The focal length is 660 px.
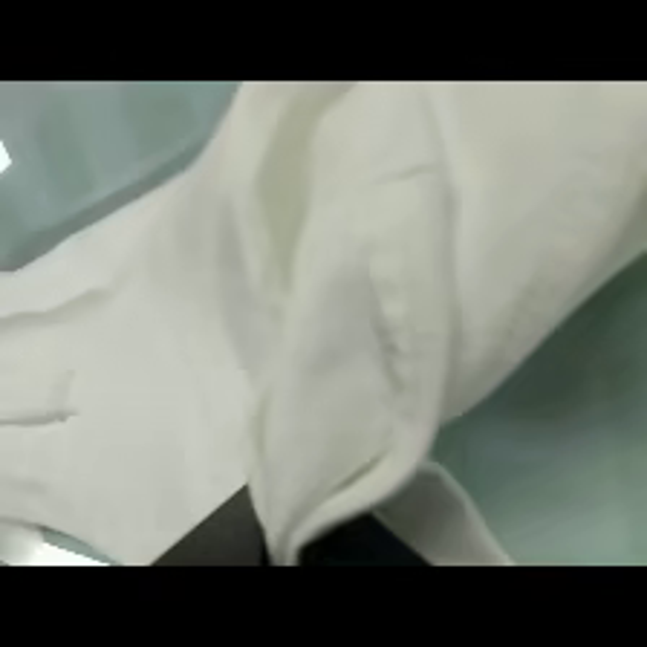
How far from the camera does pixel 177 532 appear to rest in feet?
0.855
